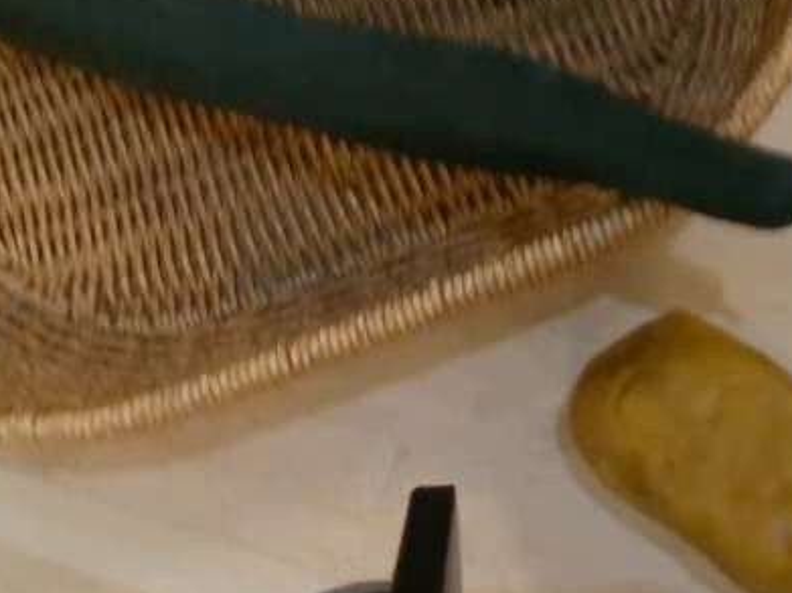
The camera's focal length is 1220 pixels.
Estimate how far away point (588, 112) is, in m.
0.304
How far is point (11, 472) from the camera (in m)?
0.418
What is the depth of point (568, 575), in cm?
37.4
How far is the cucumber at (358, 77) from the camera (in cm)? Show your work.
True span ≈ 3.0 cm
Opposite edges: (344, 135), (371, 29)
Span in pixels = √((371 − 344)² + (135 − 29)²) = 109 px
Depth = focal length × true span / span in pixels = 1220 × 3.0 / 109 = 33.6 cm
